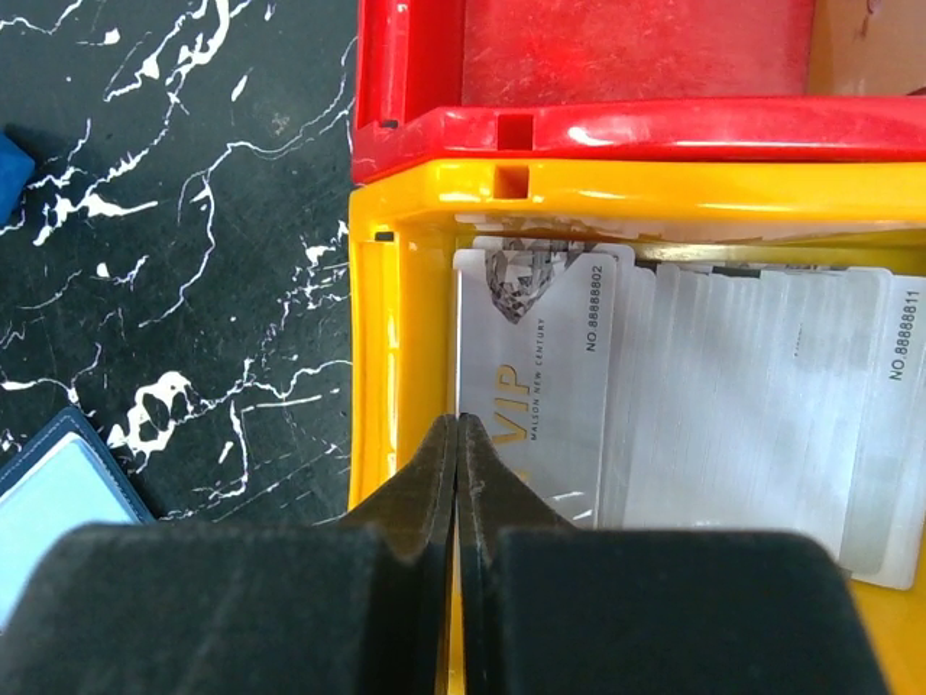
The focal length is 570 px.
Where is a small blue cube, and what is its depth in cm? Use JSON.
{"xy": [18, 165], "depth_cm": 22.4}
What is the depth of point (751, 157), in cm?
10.3
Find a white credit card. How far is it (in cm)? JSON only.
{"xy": [536, 312], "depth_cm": 17.5}
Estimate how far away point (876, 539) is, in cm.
16.1
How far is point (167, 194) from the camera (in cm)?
22.1
